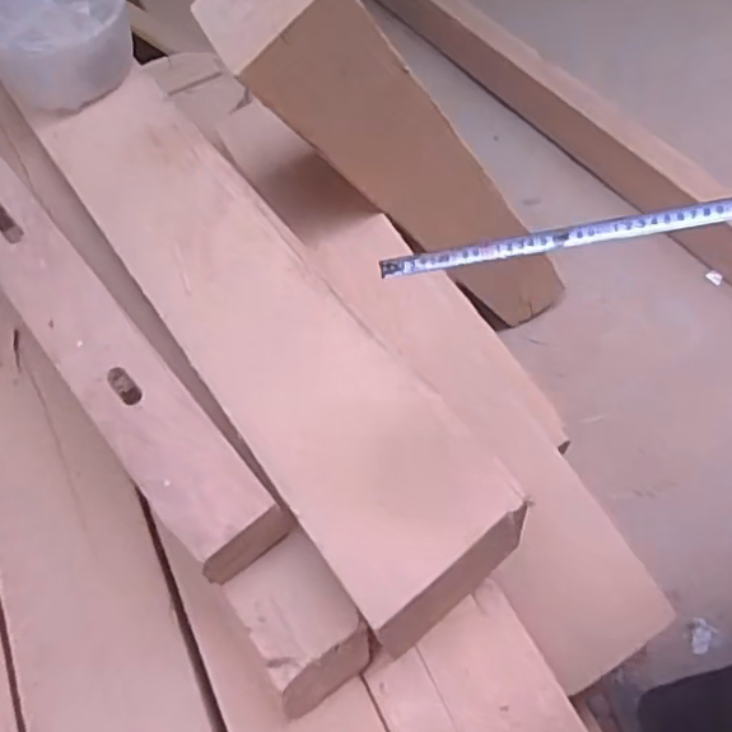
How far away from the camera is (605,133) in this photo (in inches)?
66.48

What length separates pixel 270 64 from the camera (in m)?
0.726

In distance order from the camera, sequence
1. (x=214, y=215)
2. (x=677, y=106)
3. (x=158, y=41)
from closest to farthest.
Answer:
(x=214, y=215)
(x=158, y=41)
(x=677, y=106)

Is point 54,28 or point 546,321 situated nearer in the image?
point 54,28

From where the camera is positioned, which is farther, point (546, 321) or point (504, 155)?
point (504, 155)

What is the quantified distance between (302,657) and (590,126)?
1514 millimetres

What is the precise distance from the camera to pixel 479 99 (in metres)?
1.846

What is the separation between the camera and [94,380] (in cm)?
59.9

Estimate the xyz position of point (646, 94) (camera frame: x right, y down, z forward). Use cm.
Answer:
(81.8, -79.5, 205.5)

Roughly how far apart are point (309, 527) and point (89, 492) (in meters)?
0.280

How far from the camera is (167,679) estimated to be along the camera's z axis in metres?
0.653

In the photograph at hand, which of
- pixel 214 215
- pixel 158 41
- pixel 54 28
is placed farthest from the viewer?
pixel 158 41

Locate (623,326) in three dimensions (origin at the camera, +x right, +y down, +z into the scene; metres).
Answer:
(0.543, -0.087, 1.528)

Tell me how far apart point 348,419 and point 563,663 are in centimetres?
36.6

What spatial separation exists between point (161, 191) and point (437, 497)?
440 millimetres

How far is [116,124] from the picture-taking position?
2.649 feet

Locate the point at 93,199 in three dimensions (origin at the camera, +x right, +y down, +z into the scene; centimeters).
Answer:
(-29.5, -18.1, 75.6)

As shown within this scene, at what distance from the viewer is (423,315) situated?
0.982 metres

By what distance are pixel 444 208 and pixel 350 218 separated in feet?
0.830

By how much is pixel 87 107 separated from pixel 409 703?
0.728 m

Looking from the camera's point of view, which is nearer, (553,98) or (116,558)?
(116,558)

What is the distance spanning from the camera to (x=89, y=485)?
28.67 inches

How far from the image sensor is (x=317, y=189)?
42.13 inches
